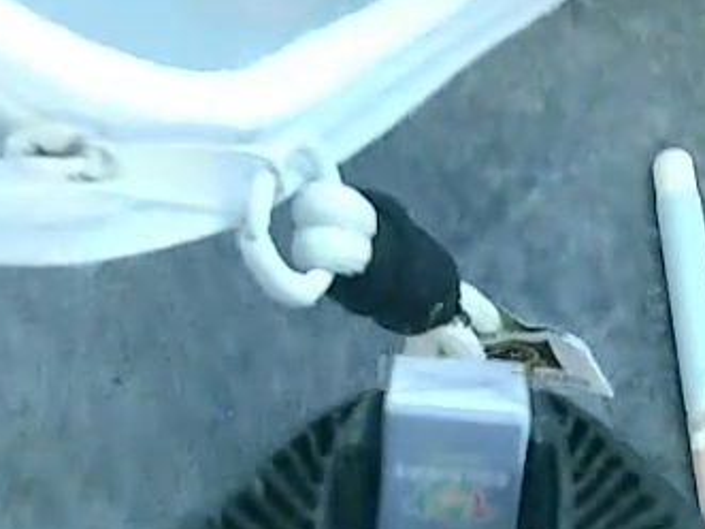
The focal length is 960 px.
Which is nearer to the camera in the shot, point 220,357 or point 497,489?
point 497,489

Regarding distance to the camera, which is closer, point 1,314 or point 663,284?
point 663,284

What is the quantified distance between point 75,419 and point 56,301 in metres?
0.035

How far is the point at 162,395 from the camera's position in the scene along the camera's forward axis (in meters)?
0.269

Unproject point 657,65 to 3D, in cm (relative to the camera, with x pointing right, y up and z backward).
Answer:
(8.8, 5.8, -27.0)

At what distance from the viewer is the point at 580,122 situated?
269 millimetres

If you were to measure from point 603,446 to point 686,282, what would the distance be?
13.7 cm

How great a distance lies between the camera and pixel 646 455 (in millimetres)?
235

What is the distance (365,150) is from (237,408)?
80 mm

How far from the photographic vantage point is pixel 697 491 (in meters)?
0.226

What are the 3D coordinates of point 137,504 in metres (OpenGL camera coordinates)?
(-0.054, -0.061, -0.261)

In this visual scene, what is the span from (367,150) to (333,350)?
60mm

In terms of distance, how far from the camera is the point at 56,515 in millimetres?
265

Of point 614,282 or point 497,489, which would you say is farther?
point 614,282

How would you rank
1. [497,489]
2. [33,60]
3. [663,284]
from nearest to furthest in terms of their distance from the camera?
[497,489], [33,60], [663,284]

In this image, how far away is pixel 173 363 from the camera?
27.2 cm

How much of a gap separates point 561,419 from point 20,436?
0.192 m

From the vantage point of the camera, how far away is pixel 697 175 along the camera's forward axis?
0.839 ft

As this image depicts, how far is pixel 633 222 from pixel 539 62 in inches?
2.26

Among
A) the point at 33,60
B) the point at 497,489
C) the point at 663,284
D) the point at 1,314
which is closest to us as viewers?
the point at 497,489

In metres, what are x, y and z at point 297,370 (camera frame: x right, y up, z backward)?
(-0.014, -0.028, -0.263)

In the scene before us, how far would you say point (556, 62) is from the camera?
0.277 metres

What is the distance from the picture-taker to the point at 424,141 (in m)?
0.277
